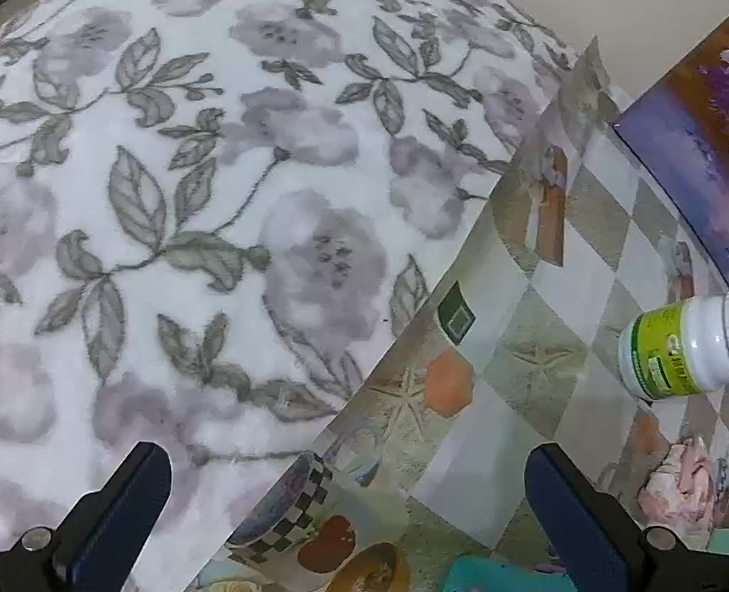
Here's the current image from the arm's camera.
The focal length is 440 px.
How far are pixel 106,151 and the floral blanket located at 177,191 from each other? Best guess: 4.6 cm.
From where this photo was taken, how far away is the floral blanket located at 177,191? About 18.6 cm from the camera.
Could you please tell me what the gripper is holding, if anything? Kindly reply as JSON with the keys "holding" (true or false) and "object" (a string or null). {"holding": false, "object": null}
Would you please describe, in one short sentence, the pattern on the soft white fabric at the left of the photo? It has pale purple flowers with grey-green leaves and stems.
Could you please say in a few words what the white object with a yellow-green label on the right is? A small plastic bottle
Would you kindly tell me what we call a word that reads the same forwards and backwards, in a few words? A palindrome
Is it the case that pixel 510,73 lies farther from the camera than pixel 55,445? Yes
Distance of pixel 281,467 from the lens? The depth is 16.6 cm.
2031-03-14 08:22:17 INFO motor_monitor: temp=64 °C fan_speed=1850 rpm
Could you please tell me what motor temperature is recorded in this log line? 64 °C
